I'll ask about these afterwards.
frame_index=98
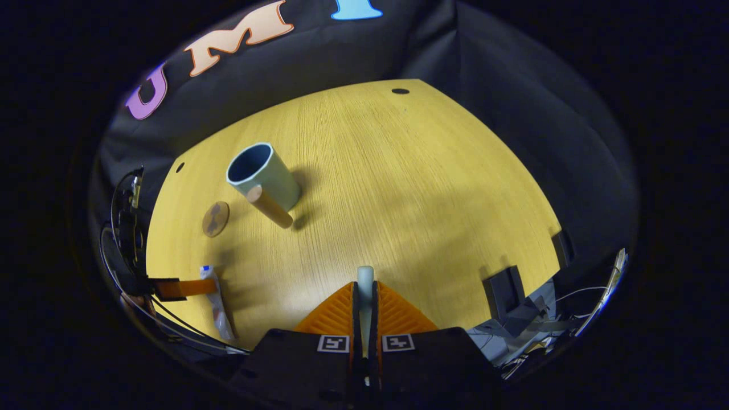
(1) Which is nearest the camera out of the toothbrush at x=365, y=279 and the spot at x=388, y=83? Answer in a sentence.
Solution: It's the toothbrush at x=365, y=279.
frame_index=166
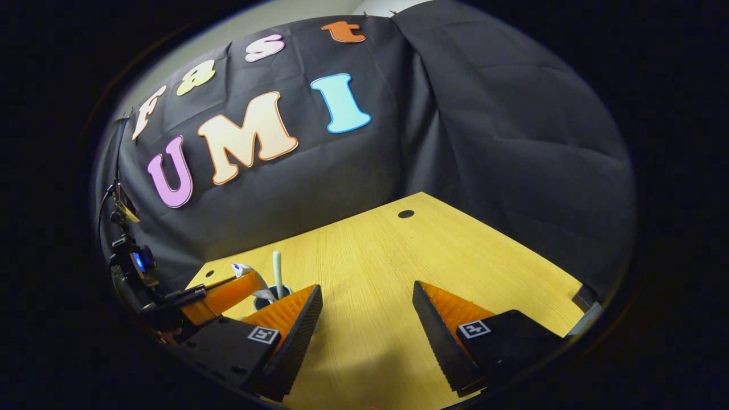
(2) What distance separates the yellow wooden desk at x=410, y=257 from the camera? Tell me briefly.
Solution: Estimated at 0.373m.
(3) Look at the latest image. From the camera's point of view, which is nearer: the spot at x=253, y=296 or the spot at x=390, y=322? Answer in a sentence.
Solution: That would be the spot at x=390, y=322.
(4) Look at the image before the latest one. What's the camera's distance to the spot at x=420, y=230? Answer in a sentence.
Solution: That's 0.234m.
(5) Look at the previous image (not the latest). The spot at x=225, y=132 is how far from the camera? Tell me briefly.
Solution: Looks like 0.441m.
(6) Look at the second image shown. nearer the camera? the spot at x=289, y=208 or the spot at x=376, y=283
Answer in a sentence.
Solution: The spot at x=376, y=283 is in front.
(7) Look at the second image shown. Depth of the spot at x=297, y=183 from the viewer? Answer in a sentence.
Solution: Its depth is about 0.619m.
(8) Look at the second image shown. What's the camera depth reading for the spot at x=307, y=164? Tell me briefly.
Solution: 0.609m, roughly.
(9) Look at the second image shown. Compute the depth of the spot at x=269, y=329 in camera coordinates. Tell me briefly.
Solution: Roughly 0.066m from the viewpoint.
